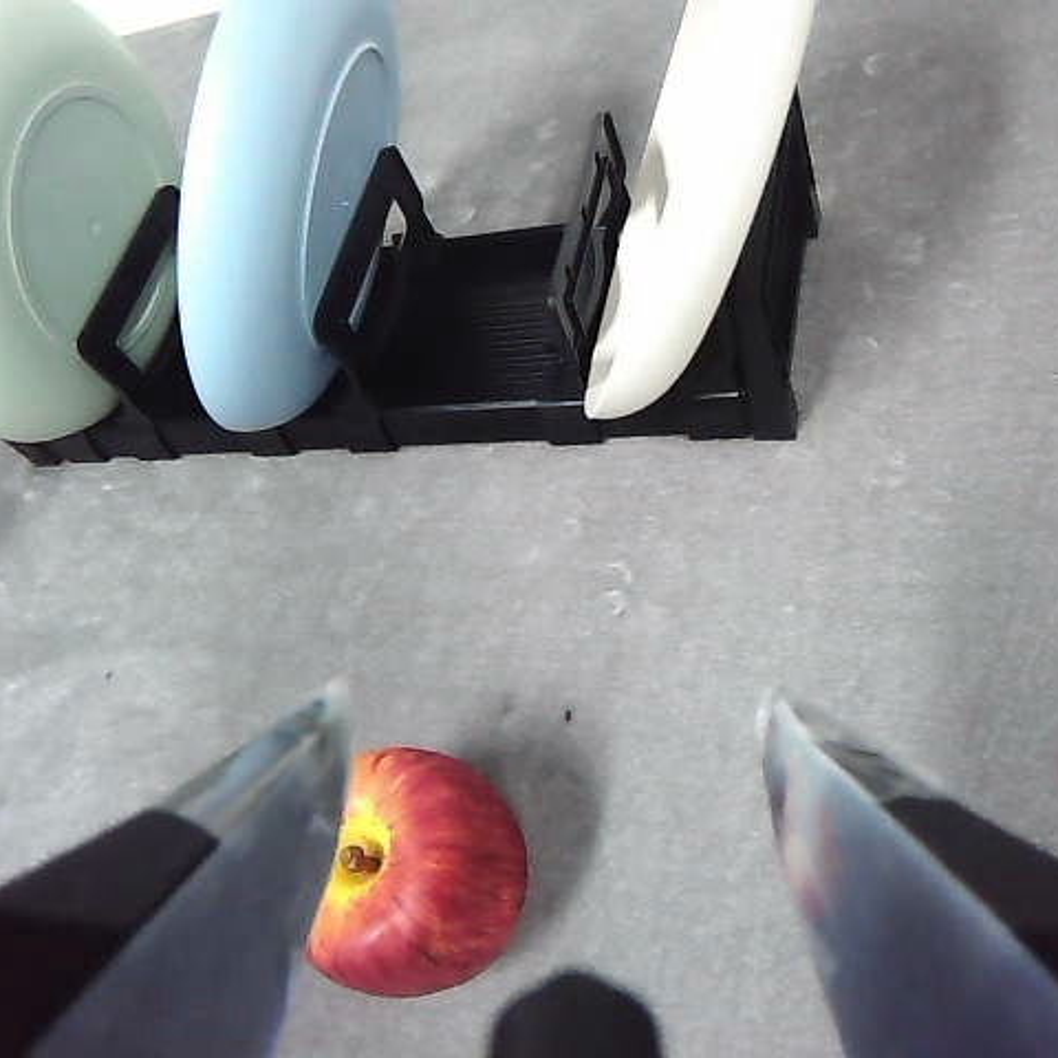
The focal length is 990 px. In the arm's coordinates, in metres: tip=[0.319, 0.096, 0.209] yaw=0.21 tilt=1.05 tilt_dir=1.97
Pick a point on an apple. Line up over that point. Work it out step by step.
Apple: at (415, 871)
Going straight down, the gripper lands at: (764, 1019)
Gap right in the image ≈ -0.081 m
Gap up in the image ≈ 0.027 m
Image right, in the arm's axes = (cos(yaw), sin(yaw)) = (cos(0.21), sin(0.21)) = (0.978, 0.208)
Image up, in the arm's axes = (-sin(yaw), cos(yaw)) = (-0.208, 0.978)
Move = gap right × image right + gap up × image up = -0.081 × (0.978, 0.208) + 0.027 × (-0.208, 0.978) = (-0.085, 0.010) m
New position = tip + move = (0.319, 0.096) + (-0.085, 0.010) = (0.234, 0.106) m
Length of the move = √((-0.085)² + 0.010²) = 0.086 m
Lined up to begin with (within 0.02 m)? 0.086 ≥ 0.02, so no
